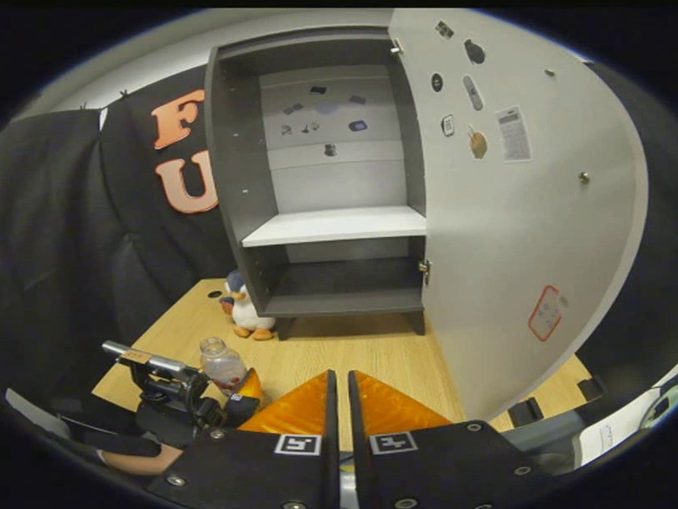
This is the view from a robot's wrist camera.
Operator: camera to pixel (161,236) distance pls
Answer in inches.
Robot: 29.2 in
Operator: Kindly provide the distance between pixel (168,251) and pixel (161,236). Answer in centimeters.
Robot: 6.0 cm
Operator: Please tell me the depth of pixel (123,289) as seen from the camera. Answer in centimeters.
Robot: 75.2 cm
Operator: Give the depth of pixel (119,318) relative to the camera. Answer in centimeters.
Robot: 78.4 cm
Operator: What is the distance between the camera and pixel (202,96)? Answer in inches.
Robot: 20.3 in
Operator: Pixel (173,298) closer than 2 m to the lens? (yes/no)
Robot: Yes
